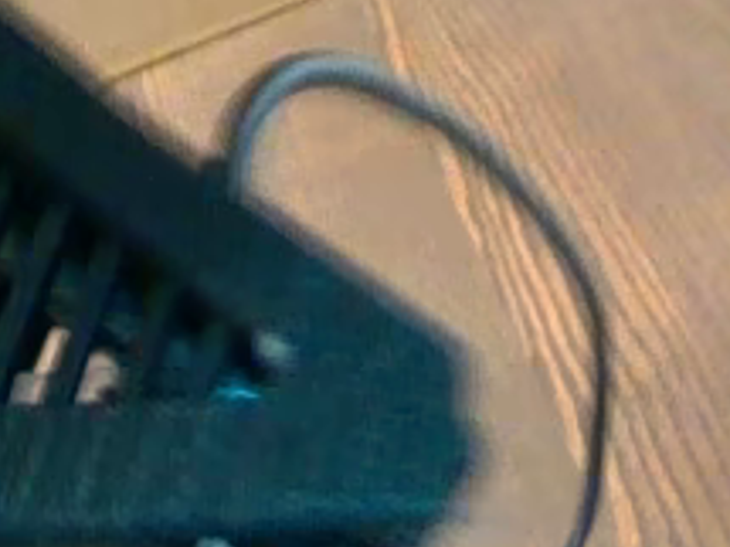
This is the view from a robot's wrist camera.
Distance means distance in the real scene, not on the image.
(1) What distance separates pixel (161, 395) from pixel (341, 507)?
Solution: Around 14 mm.
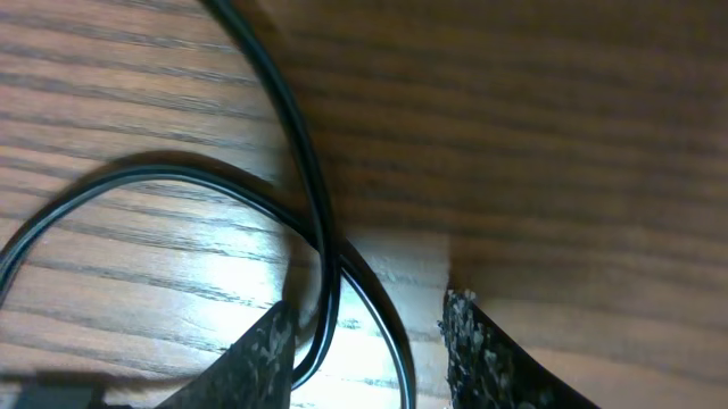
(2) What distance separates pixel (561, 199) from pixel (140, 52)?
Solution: Around 98 mm.
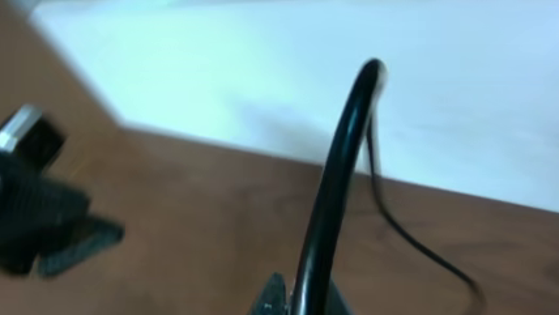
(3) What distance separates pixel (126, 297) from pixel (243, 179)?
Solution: Around 313 mm.
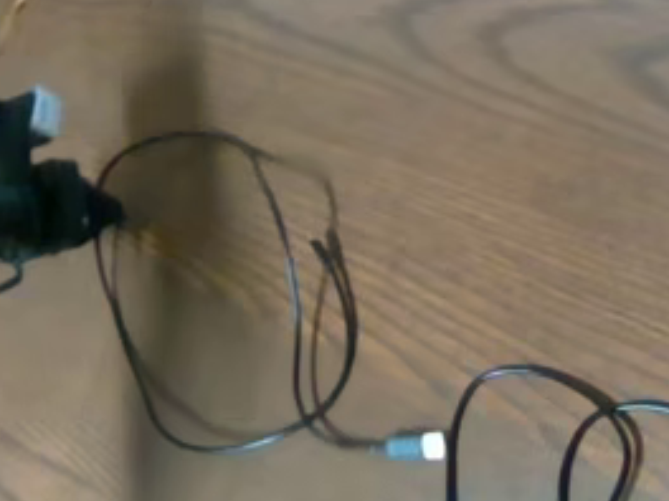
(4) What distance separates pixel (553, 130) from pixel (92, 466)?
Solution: Around 452 mm.
